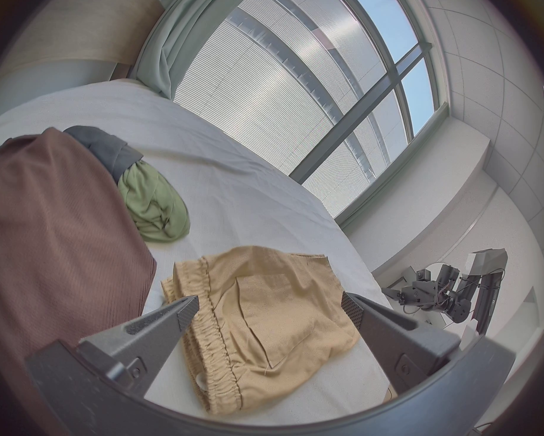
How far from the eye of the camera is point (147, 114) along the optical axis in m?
0.37

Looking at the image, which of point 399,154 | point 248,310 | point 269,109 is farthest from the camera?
point 399,154

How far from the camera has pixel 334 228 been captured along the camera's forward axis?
44.09 inches

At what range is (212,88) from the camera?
780mm

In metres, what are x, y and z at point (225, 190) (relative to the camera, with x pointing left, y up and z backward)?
(0.122, 0.073, -0.393)

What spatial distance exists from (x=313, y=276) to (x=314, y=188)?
142.9 centimetres

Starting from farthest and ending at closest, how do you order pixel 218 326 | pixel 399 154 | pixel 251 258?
pixel 399 154 > pixel 251 258 > pixel 218 326

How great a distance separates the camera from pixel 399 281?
5.831 ft

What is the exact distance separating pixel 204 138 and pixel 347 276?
0.83 m

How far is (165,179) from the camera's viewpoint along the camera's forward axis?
22.0 cm

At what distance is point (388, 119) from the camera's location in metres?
1.30

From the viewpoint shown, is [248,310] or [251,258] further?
[251,258]

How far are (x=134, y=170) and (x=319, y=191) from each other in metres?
1.74

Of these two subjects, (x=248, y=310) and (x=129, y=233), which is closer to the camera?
(x=129, y=233)

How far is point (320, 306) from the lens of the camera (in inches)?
12.52

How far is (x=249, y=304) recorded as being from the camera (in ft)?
0.61

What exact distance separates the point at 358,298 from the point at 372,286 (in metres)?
0.97

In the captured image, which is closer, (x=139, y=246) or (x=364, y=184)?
(x=139, y=246)

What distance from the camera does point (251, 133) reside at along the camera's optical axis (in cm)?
111.2

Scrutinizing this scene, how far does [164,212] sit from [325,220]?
3.415 feet

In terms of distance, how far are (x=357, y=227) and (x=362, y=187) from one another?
1.802ft

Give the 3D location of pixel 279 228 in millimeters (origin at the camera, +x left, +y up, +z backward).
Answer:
(-21, -31, -460)

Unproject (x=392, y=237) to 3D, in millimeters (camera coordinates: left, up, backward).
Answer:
(-1527, -239, -1635)
